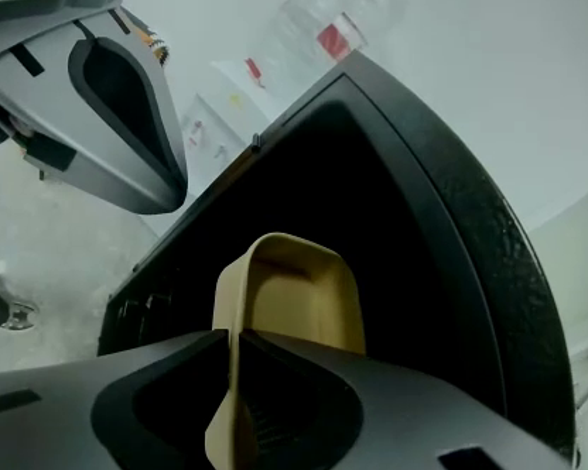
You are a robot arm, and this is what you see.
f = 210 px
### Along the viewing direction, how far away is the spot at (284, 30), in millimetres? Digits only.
437

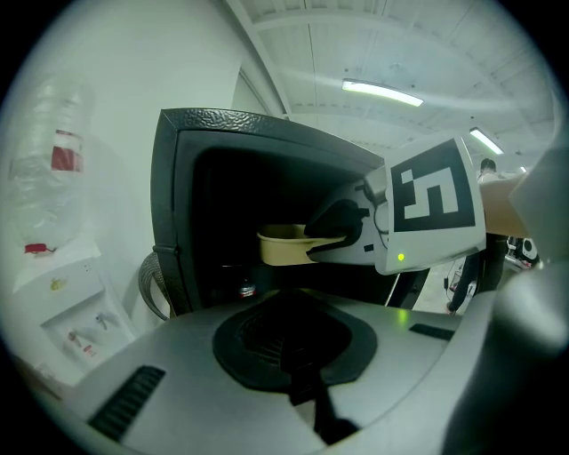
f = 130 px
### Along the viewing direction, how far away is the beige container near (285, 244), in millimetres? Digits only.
191

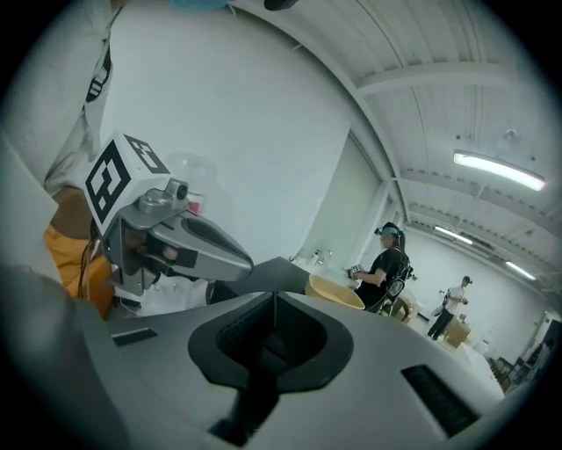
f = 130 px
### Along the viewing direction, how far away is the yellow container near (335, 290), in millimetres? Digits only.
400

